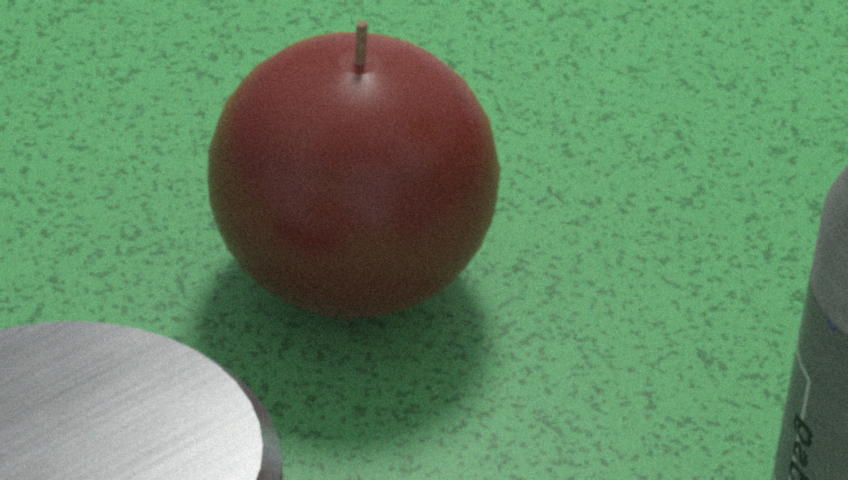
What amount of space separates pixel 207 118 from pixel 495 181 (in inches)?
4.17

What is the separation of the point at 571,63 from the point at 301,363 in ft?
0.478

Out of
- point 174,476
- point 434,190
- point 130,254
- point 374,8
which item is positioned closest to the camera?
point 174,476

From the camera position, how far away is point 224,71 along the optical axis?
2.292 feet

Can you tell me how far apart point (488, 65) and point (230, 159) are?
13.3 cm

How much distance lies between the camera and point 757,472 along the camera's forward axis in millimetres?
586

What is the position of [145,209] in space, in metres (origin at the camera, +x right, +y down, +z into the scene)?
(-0.067, -0.007, 0.649)

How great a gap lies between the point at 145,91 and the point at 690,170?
0.462 ft

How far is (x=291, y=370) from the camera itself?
0.604 metres

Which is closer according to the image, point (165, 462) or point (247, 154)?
point (165, 462)

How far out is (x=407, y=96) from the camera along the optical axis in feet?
1.931

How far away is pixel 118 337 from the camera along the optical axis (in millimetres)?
555

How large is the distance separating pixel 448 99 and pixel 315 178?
0.037 metres

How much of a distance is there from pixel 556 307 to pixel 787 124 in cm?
10.3

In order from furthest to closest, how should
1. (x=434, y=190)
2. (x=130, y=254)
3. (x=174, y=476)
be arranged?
(x=130, y=254)
(x=434, y=190)
(x=174, y=476)

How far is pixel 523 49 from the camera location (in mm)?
716

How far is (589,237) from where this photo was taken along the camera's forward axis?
65.1cm

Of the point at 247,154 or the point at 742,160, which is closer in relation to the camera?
the point at 247,154

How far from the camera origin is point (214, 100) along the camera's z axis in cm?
68.8

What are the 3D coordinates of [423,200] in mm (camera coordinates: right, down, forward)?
(0, -9, 584)

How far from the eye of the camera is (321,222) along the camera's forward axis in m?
0.582

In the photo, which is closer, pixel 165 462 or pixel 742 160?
pixel 165 462

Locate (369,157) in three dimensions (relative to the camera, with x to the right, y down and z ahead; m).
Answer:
(-0.012, -0.018, 0.581)
